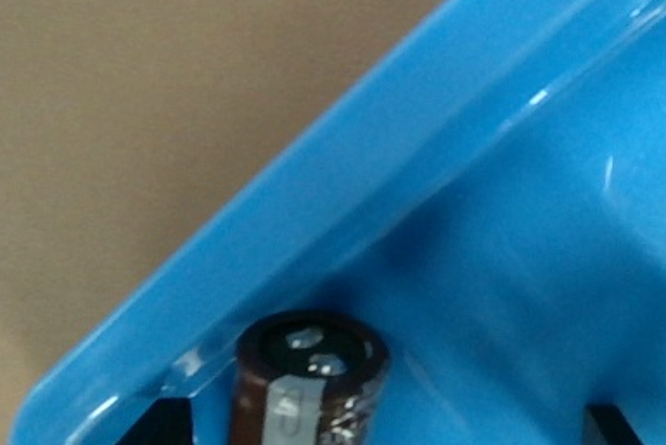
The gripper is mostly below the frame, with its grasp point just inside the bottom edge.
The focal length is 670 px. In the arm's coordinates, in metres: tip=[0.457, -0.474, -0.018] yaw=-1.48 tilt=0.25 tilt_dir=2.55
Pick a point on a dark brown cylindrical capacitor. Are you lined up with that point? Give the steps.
Dark brown cylindrical capacitor: at (312, 366)
Where the gripper would land: (388, 436)
Gap right in the image ≈ -0.007 m
Gap up in the image ≈ 0.038 m
Image right, in the arm's axes = (cos(yaw), sin(yaw)) = (cos(-1.48), sin(-1.48)) = (0.091, -0.996)
Image up, in the arm's axes = (-sin(yaw), cos(yaw)) = (0.996, 0.091)
Move = gap right × image right + gap up × image up = -0.007 × (0.091, -0.996) + 0.038 × (0.996, 0.091) = (0.037, 0.010) m
Target = tip + move = (0.457, -0.474) + (0.037, 0.010) = (0.494, -0.464) m
Distance to move = √(0.037² + 0.010²) = 0.038 m
Lined up (within 0.02 m)? 0.038 ≥ 0.02, so no
